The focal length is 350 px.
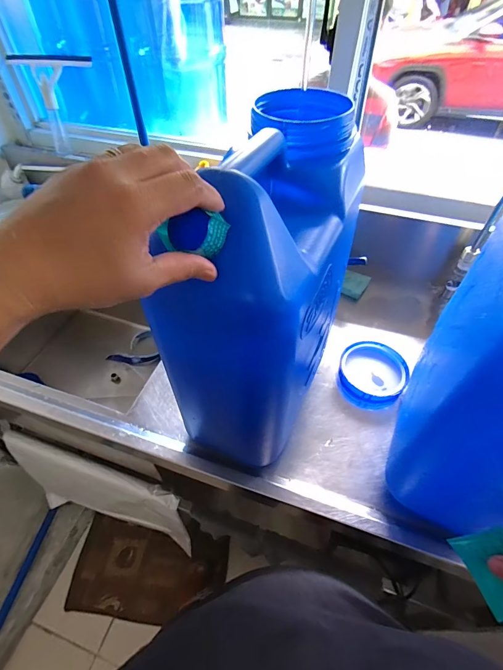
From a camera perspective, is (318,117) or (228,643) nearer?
(228,643)

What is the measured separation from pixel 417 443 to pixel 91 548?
1279 millimetres

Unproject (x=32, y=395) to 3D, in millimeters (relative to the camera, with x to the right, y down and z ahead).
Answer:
(-392, 109, 620)

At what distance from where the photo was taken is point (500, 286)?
32.7cm

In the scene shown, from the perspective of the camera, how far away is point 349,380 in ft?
2.094

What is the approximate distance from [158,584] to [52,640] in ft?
1.077

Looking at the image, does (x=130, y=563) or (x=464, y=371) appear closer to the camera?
(x=464, y=371)

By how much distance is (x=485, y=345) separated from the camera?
30.2cm

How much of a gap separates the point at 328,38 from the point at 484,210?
0.434m

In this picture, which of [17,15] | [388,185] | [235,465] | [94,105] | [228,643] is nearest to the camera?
[228,643]

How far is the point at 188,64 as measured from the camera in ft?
3.056

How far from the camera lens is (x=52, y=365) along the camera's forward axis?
3.938 feet

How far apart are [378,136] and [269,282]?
1403 mm

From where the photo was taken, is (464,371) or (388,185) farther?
(388,185)

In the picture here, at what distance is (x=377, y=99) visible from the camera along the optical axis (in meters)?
1.271

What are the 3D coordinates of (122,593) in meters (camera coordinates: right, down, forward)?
(-0.430, 0.862, 1.154)

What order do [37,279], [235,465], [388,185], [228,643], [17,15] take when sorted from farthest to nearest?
[388,185] > [17,15] > [235,465] > [228,643] > [37,279]

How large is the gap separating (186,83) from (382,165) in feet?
4.047

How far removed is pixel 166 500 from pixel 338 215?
31.51 inches

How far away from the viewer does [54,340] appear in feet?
4.010

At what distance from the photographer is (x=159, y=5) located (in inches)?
33.41

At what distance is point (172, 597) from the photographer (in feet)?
3.745

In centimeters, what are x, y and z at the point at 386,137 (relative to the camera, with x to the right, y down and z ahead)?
(52.9, -77.8, 135.9)
